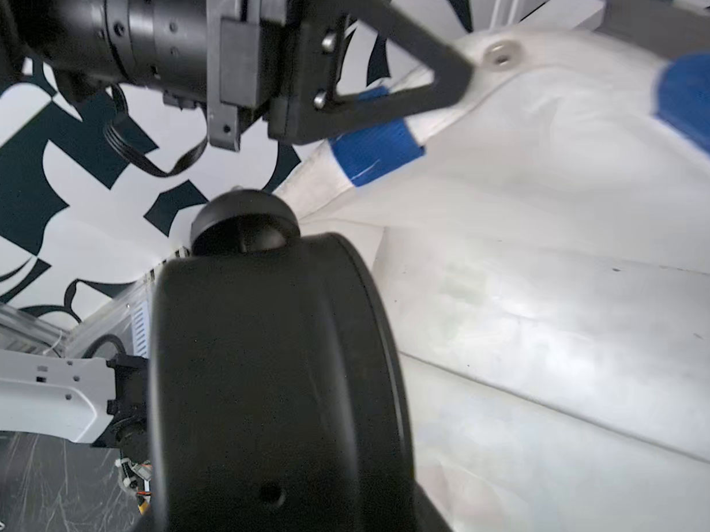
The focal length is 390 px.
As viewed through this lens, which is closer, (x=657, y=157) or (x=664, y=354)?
(x=657, y=157)

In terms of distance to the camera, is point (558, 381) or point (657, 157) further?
point (558, 381)

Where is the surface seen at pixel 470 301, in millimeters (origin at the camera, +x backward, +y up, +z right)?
(-356, -29, 98)

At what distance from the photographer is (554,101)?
168 mm

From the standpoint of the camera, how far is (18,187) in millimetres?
479

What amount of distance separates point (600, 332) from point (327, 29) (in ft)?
0.94

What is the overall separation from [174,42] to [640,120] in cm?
18.1

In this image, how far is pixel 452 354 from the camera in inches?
14.07

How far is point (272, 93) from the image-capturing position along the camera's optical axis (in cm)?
15.6

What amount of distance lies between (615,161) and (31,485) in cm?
80.7

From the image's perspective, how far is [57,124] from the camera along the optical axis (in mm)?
453

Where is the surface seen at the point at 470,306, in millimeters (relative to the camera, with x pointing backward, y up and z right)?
(-356, -34, 98)

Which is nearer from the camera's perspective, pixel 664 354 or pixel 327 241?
pixel 327 241

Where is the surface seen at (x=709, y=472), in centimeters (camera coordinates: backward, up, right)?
(-28.6, -12.7, 22.9)

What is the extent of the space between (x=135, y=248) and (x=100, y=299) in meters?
0.13

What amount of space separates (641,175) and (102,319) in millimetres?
767

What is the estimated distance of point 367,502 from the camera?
0.217ft

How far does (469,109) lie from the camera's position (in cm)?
16.8

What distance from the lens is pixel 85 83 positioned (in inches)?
6.89

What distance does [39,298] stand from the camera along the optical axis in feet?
1.98

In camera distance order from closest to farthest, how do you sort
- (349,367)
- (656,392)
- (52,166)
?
(349,367) < (656,392) < (52,166)

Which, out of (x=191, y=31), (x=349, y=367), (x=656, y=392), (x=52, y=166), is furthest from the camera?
(x=52, y=166)

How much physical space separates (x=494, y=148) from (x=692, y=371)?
0.732ft
